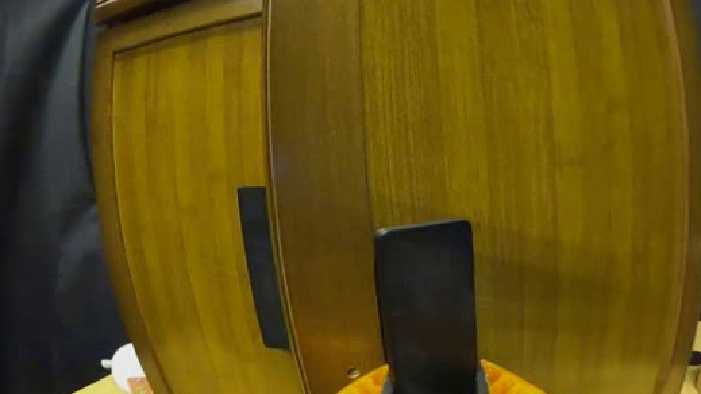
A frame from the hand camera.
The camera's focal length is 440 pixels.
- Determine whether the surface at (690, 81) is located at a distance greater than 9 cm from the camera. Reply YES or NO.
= YES
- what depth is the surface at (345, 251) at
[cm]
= 15.8
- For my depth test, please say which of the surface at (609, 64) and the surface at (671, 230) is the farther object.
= surface at (671, 230)
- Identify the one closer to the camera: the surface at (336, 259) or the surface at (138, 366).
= surface at (336, 259)
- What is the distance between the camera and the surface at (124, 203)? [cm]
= 41.9
